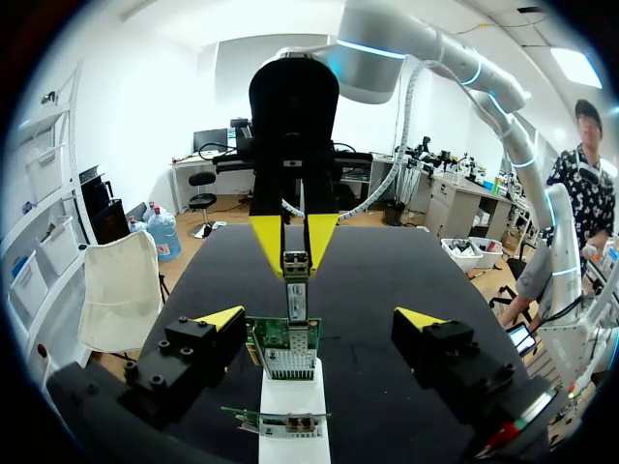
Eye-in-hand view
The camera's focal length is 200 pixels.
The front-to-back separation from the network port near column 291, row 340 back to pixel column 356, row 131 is 94.6 inches.
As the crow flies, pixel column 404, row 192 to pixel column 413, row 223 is 16.9 inches.
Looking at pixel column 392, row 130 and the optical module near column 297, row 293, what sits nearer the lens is the optical module near column 297, row 293.
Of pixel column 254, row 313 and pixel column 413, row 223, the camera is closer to pixel column 254, row 313.
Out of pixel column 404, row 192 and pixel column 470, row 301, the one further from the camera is pixel column 404, row 192.
